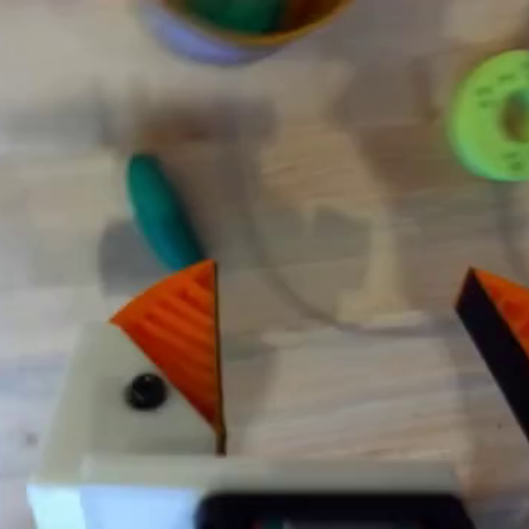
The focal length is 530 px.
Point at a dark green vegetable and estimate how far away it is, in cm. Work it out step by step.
Position in the image: (163, 213)
Edges: (135, 222), (181, 200)
Size in the image = sqrt((181 - 135)**2 + (222 - 200)**2) = 51 px
Real size ~ 3.1 cm
Depth = focal length * real size / size in the image = 530 * 3.1 / 51 = 32.2 cm
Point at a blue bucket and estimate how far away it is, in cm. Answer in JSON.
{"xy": [240, 40], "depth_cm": 26.0}
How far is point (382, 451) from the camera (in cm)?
42.1
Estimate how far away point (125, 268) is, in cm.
36.5
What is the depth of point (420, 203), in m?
0.390
